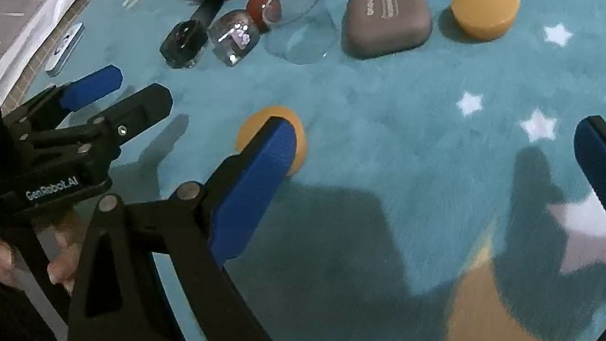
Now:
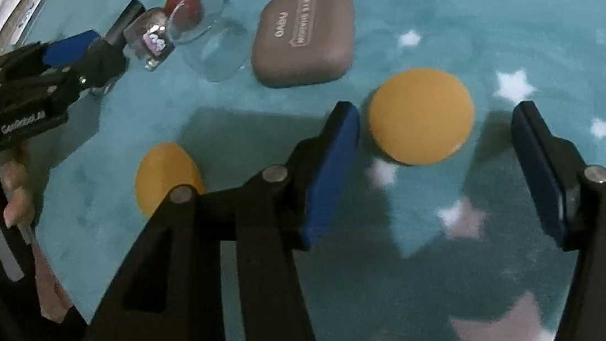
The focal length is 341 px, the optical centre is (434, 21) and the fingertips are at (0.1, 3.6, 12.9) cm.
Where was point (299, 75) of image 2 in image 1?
[392, 40]
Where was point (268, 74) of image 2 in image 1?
[365, 41]
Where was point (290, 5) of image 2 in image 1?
out of view
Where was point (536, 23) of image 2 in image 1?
out of view
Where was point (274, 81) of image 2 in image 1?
[367, 50]
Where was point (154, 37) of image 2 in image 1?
[240, 32]
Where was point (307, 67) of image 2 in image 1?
[399, 33]
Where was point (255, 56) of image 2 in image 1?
[348, 33]
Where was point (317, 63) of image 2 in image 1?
[406, 29]
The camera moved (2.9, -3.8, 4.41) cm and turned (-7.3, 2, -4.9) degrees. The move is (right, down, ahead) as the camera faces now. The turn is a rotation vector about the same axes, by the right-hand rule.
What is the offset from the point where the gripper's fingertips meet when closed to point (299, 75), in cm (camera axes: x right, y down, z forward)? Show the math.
In image 1: (392, 40)
Lens distortion: small
Without the rotation = (392, 40) rotated by (7.3, -2, 4.9) degrees = (380, -8)
Shift in y = -8 - 75 = -83 px
Pixels from centre = -8 - 21 = -29 px
Depth = (focal length × move down - pixels from centre × move ahead) / shift = (341 × (-3.8) - (-29) × 4.41) / (-83) = (-1295.8 - (-127.89)) / (-83) = -1167.91 / (-83) = 14.1 cm
Right of the camera ≈ -5.9 cm
Down from the camera ≈ 2.4 cm
From the fingertips = (right, down, depth) - fingertips = (-5.9, 2.4, 14.1) - (0.1, 3.6, 12.9) = (-6.0, -1.2, 1.2) cm
Between the fingers? no
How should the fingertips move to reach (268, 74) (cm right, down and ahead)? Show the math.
In image 1: (365, 41)
Lens distortion: too large to triangulate
Depth by eye ≈ 13.6 cm
Right of the camera ≈ -7.3 cm
Down from the camera ≈ 2.3 cm
From the fingertips = (right, down, depth) - fingertips = (-7.3, 2.3, 13.6) - (0.1, 3.6, 12.9) = (-7.4, -1.3, 0.7) cm
Between the fingers? no
